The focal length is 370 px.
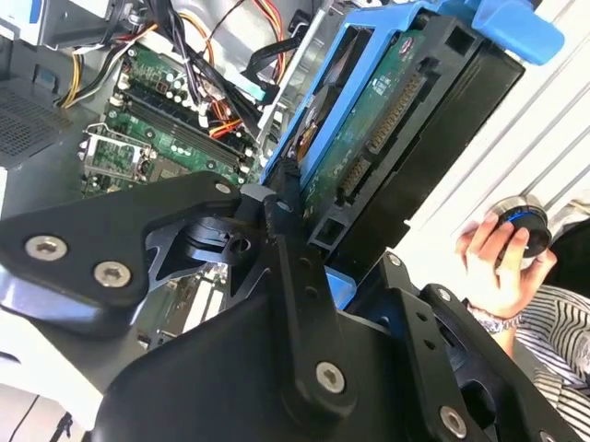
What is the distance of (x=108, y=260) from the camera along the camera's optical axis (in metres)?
0.068

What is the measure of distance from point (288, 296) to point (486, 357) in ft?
0.188

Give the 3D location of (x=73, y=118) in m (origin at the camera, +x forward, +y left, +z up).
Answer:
(0.383, 0.232, 0.107)

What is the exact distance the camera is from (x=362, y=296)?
11.5cm

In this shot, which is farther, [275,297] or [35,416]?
[35,416]

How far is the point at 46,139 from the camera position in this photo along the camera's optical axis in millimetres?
335

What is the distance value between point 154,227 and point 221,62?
35.2 centimetres

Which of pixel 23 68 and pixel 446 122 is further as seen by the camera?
pixel 23 68

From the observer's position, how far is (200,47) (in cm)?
37.7

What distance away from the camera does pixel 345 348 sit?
0.231ft

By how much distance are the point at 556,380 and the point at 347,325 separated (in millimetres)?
813

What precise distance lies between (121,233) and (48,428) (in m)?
1.606

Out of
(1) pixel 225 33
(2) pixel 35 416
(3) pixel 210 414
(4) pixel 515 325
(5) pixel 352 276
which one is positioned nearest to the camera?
(3) pixel 210 414

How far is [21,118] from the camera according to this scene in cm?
34.0

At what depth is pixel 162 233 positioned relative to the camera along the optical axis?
0.087m

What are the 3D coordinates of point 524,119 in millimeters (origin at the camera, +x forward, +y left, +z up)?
(410, -261, 114)

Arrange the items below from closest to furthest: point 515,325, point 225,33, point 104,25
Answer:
point 104,25 → point 225,33 → point 515,325

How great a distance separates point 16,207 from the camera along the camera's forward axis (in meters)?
0.327

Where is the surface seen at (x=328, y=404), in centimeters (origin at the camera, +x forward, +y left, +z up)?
(5.8, -0.6, -2.9)

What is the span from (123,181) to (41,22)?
9.35 inches

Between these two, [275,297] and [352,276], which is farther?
[352,276]

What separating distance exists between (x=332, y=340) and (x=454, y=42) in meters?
0.078

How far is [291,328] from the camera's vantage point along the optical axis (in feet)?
0.227
